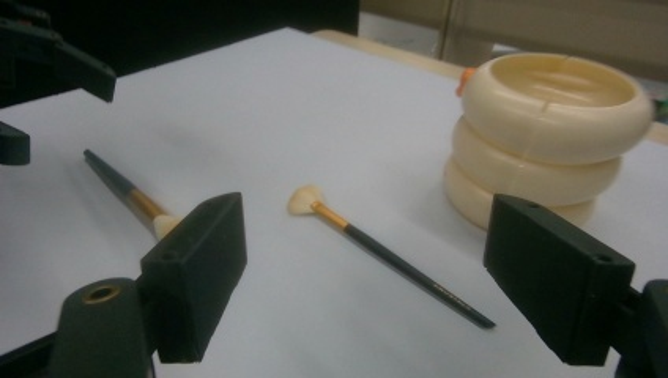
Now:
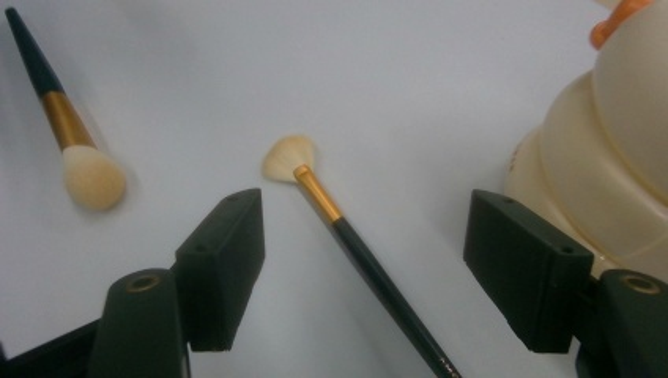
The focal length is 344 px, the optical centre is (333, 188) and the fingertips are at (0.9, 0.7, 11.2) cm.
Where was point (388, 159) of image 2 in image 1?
[369, 190]
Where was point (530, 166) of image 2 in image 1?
[455, 172]
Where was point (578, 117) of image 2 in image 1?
[465, 133]
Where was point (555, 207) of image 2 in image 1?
[477, 187]
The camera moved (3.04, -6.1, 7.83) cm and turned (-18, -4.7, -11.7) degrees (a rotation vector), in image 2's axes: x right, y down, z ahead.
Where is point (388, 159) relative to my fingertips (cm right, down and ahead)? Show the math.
In image 1: (369, 190)
Lens distortion: small
With the camera's turn undone = (369, 190) rotated by (18, 4.7, 11.7) degrees = (410, 89)
Shift in y = 89 - 159 = -70 px
Pixels from centre = 89 - 188 = -99 px
Depth = (focal length * move down - pixels from centre * move ahead) / shift = (344 * (-6.1) - (-99) * 7.83) / (-70) = (-2098.4 - (-775.17)) / (-70) = -1323.23 / (-70) = 18.9 cm
Right of the camera = (x - centre x) * depth / focal length = (388 - 333) * 18.9 / 344 = 3.0 cm
Down from the camera = (y - centre y) * depth / focal length = (159 - 188) * 18.9 / 344 = -1.6 cm
Offset = (right, down, depth) - fingertips = (3.0, -1.6, 18.9) - (0.9, 0.7, 11.2) = (2.1, -2.3, 7.7) cm
Between the fingers? no
